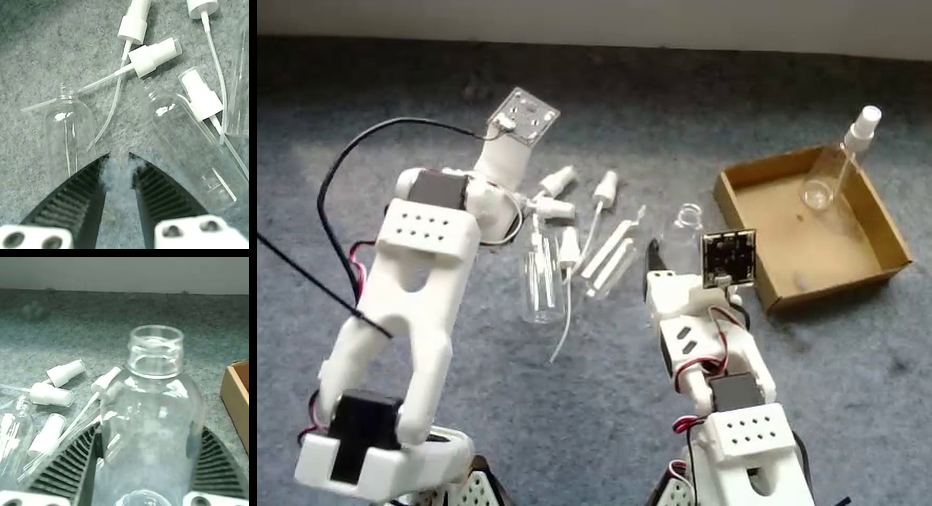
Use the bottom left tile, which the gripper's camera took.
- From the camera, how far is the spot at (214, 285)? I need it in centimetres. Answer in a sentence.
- The spot at (214, 285) has a depth from the camera of 38.2 centimeters.
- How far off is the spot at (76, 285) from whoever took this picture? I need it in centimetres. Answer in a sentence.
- The camera sees the spot at (76, 285) at a depth of 43.3 centimeters.
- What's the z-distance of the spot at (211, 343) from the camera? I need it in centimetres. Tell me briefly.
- The depth at the spot at (211, 343) is 30.7 centimeters.
